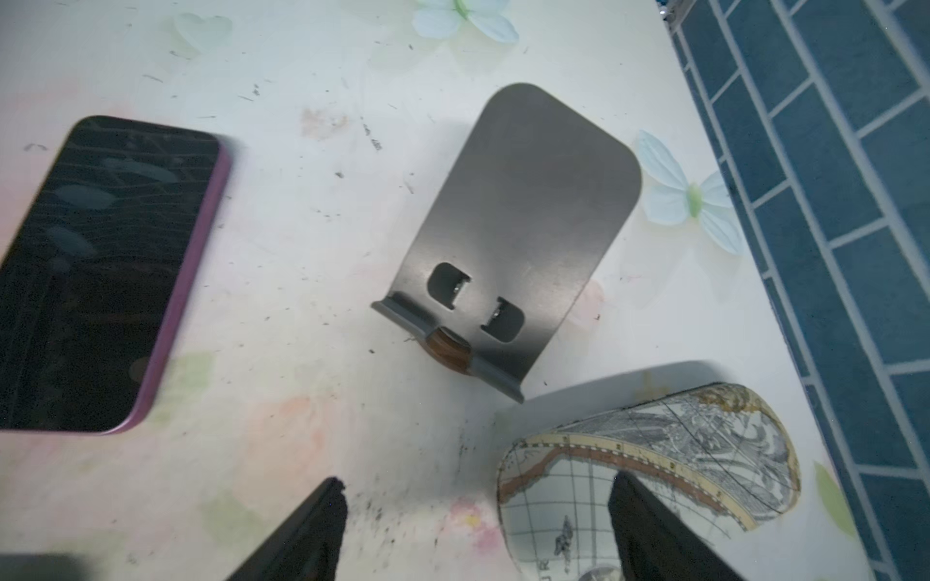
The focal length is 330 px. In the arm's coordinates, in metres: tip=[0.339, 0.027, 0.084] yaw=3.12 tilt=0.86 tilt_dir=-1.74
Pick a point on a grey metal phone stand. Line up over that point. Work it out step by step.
Grey metal phone stand: pixel (514, 226)
Spot straight below the gripper: (443, 471)
Offset right in the image ≈ 0.019 m
Offset up in the image ≈ 0.086 m
Image right, in the arm's axes = (cos(yaw), sin(yaw)) = (cos(3.12), sin(3.12)) = (-1.000, 0.022)
Image up, in the arm's axes = (-sin(yaw), cos(yaw)) = (-0.022, -1.000)
Move = offset right × image right + offset up × image up = 0.019 × (-1.000, 0.022) + 0.086 × (-0.022, -1.000) = (-0.021, -0.086) m
Goal = tip + move = (0.339, 0.027) + (-0.021, -0.086) = (0.318, -0.059) m
Length of the move = √((-0.021)² + (-0.086)²) = 0.089 m
Lined up before moving (within 0.02 m)? 0.089 ≥ 0.02, so no
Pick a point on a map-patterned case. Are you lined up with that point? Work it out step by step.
Map-patterned case: pixel (654, 453)
Spot straight below the gripper: (443, 471)
Offset right in the image ≈ 0.093 m
Offset up in the image ≈ 0.007 m
Image right, in the arm's axes = (cos(yaw), sin(yaw)) = (cos(3.12), sin(3.12)) = (-1.000, 0.022)
Image up, in the arm's axes = (-sin(yaw), cos(yaw)) = (-0.022, -1.000)
Move = offset right × image right + offset up × image up = 0.093 × (-1.000, 0.022) + 0.007 × (-0.022, -1.000) = (-0.093, -0.005) m
Goal = tip + move = (0.339, 0.027) + (-0.093, -0.005) = (0.246, 0.022) m
Length of the move = √((-0.093)² + (-0.005)²) = 0.093 m
Lined up (within 0.02 m)? 0.093 ≥ 0.02, so no
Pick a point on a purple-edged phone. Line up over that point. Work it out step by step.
Purple-edged phone: pixel (100, 271)
Spot straight below the gripper: (443, 471)
Offset right in the image ≈ -0.162 m
Offset up in the image ≈ 0.082 m
Image right, in the arm's axes = (cos(yaw), sin(yaw)) = (cos(3.12), sin(3.12)) = (-1.000, 0.022)
Image up, in the arm's axes = (-sin(yaw), cos(yaw)) = (-0.022, -1.000)
Move = offset right × image right + offset up × image up = -0.162 × (-1.000, 0.022) + 0.082 × (-0.022, -1.000) = (0.160, -0.086) m
Goal = tip + move = (0.339, 0.027) + (0.160, -0.086) = (0.499, -0.059) m
Length of the move = √(0.160² + (-0.086)²) = 0.182 m
Lined up before moving (within 0.02 m)? 0.182 ≥ 0.02, so no
